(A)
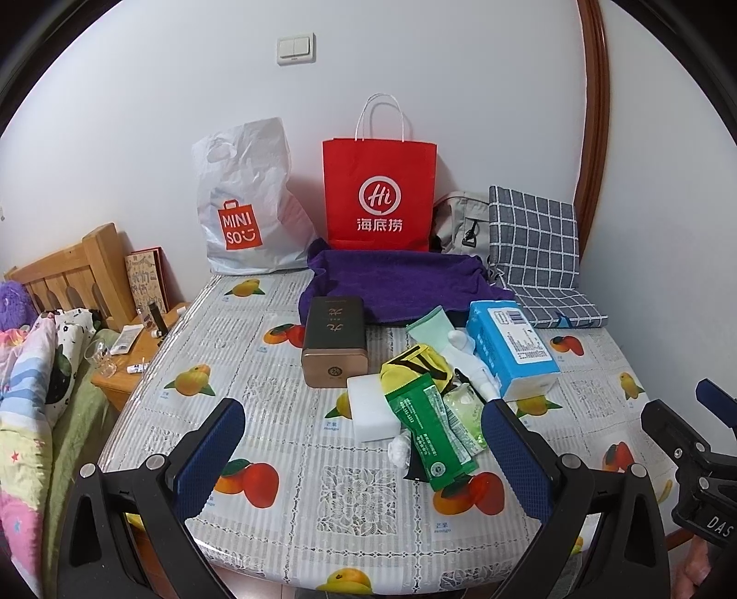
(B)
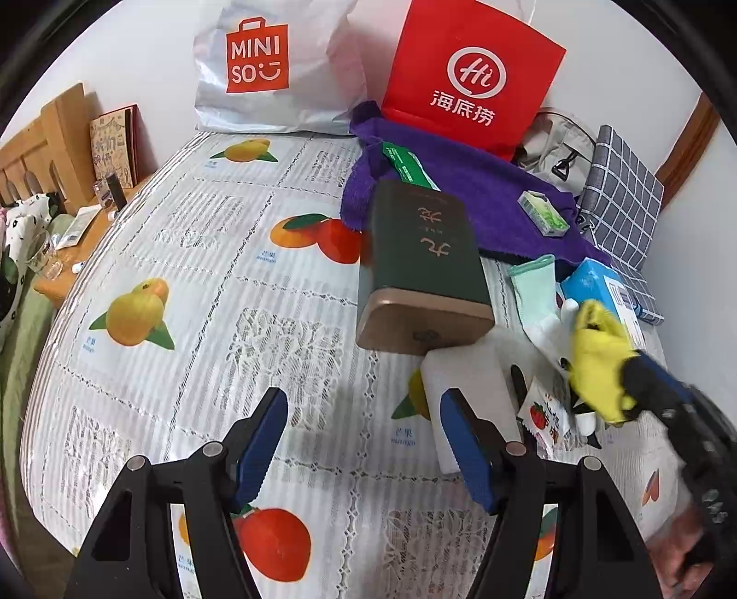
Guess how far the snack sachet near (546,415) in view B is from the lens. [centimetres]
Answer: 18.8 centimeters.
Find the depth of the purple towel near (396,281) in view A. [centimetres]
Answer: 56.4 centimeters.
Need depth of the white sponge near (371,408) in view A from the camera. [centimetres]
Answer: 30.0 centimeters.
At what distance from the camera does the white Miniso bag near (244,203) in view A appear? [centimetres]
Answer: 45.4 centimeters.
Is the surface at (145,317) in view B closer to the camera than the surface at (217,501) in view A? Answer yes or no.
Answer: Yes.
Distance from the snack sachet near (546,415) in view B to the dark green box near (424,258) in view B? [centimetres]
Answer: 16.3 centimeters.
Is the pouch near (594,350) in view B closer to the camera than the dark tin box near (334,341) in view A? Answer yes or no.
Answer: Yes.
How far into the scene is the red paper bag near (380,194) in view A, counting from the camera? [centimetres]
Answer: 53.7 centimeters.
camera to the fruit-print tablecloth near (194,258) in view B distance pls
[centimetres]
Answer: 20.5 centimeters.
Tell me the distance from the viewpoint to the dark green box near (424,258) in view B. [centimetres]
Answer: 16.7 centimeters.
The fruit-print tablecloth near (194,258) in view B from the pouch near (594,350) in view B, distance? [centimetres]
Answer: 31.8 centimeters.
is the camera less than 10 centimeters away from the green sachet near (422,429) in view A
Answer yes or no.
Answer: No.
